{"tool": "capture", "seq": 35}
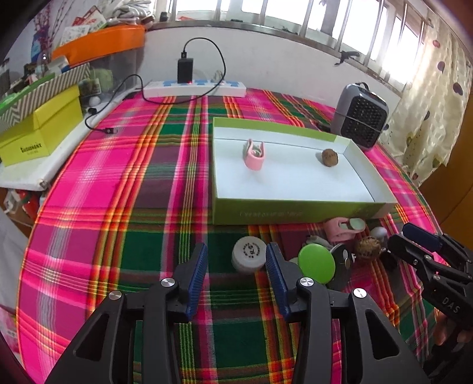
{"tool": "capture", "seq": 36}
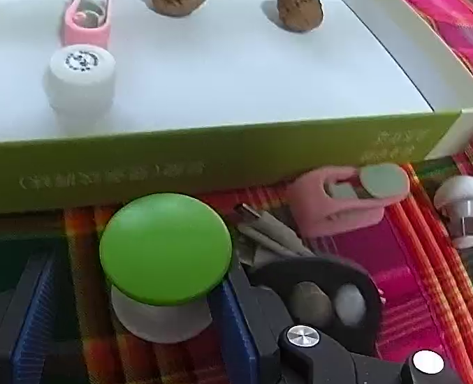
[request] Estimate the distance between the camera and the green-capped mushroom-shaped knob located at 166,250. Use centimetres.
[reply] ~10.3 cm
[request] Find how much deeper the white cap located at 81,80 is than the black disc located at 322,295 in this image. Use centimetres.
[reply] ~2.6 cm
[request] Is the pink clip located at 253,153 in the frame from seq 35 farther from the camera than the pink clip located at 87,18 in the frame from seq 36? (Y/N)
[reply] Y
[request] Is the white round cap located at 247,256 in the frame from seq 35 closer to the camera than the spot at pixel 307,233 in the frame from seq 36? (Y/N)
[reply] Y
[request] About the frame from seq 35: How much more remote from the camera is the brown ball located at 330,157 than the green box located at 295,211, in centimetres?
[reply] ~7.9 cm
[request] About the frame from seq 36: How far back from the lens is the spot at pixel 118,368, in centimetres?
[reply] ~11.4 cm
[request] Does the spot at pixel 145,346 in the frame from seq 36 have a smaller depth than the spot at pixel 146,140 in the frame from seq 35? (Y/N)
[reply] Y
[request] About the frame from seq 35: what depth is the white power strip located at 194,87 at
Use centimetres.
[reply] ~35.9 cm
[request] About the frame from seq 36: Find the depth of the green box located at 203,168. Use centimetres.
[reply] ~13.9 cm
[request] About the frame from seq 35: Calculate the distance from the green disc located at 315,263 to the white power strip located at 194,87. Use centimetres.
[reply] ~42.3 cm
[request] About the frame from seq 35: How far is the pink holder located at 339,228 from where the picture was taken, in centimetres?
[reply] ~15.3 cm
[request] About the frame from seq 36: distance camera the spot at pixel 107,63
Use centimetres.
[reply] ~15.4 cm
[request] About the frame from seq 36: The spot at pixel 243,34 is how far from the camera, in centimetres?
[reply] ~22.2 cm
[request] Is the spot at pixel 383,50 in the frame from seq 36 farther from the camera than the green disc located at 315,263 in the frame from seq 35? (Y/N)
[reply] Y
